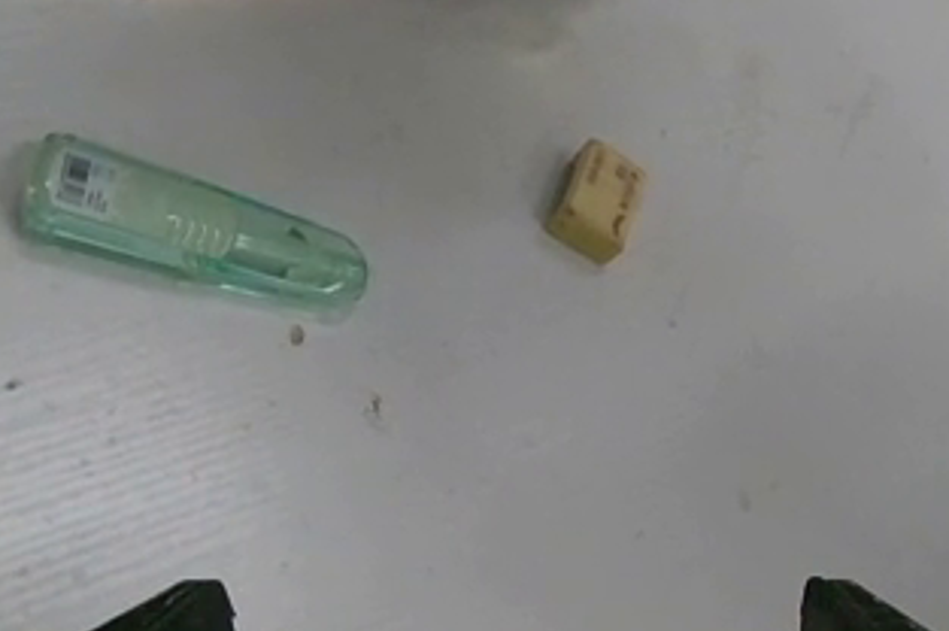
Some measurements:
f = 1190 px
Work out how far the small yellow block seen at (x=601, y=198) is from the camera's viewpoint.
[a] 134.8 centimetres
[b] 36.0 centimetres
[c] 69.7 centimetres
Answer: b
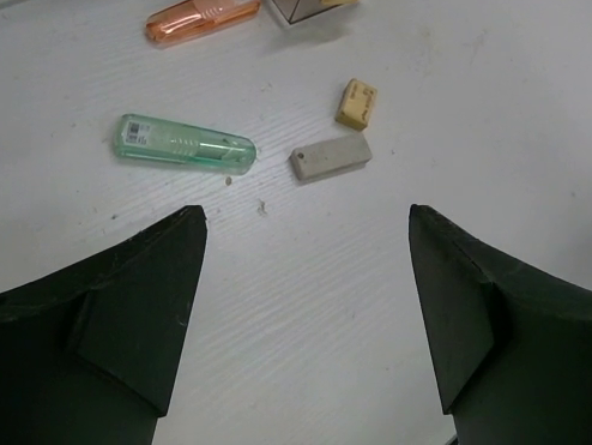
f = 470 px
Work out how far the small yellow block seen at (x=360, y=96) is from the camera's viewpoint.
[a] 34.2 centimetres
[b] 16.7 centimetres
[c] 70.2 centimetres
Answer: a
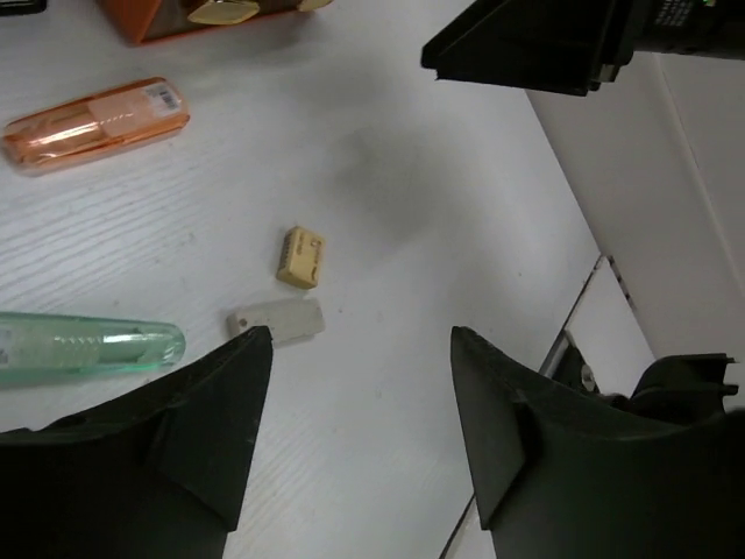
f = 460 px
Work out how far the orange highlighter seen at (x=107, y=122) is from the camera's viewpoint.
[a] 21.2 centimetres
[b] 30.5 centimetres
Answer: a
